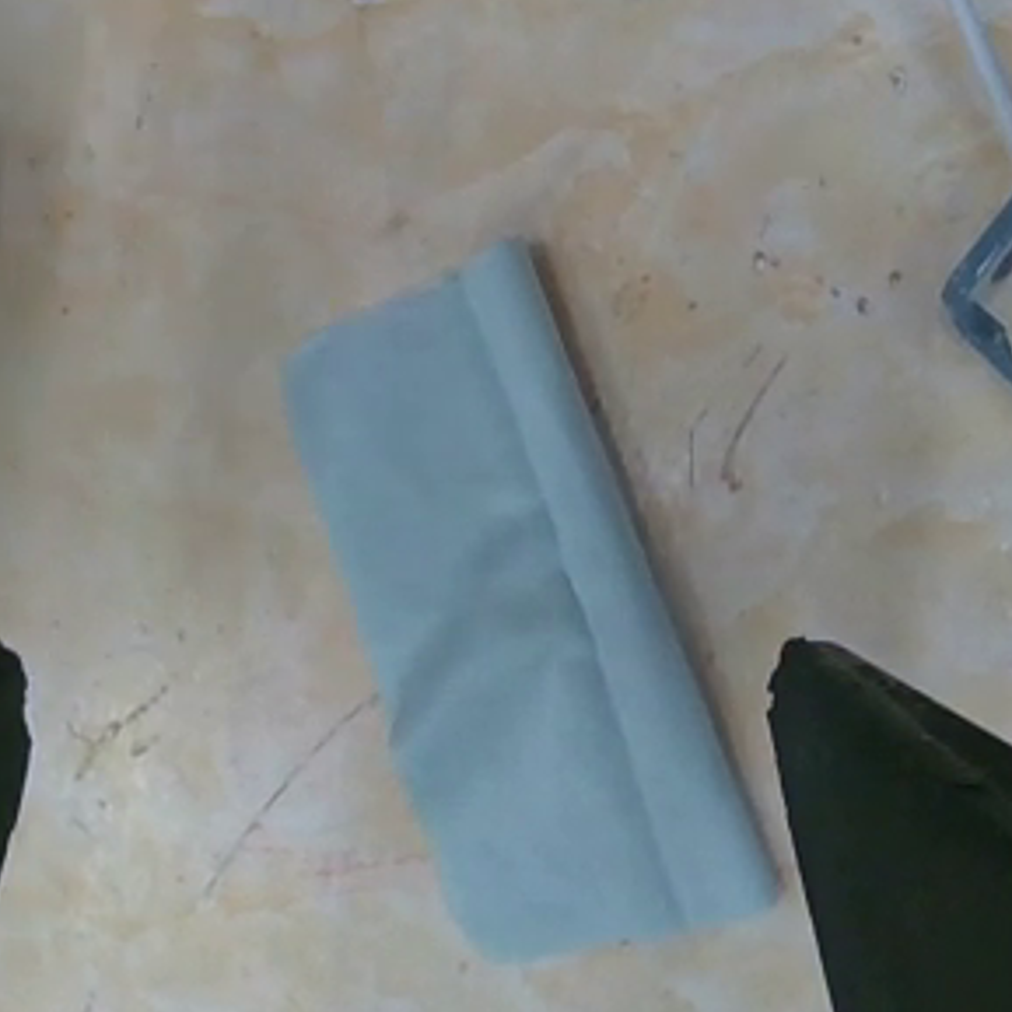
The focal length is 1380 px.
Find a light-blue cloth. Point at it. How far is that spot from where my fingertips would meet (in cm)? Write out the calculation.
Where the fingertips would meet: at (406, 664), depth ~ 14.9 cm
Light-blue cloth: at (562, 761), depth ~ 27.3 cm
Forward = object depth - fingertip depth = 27.3 - 14.9 = 12.4 cm
Right of the fingertips ~ 2.8 cm
Down from the fingertips ~ 3.6 cm
Distance = sqrt(forward**2 + right**2 + down**2) = sqrt(12.4**2 + 2.8**2 + 3.6**2) = 13.2 cm
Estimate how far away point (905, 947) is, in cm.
11.1
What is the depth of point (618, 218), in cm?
27.2
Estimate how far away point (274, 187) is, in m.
0.296
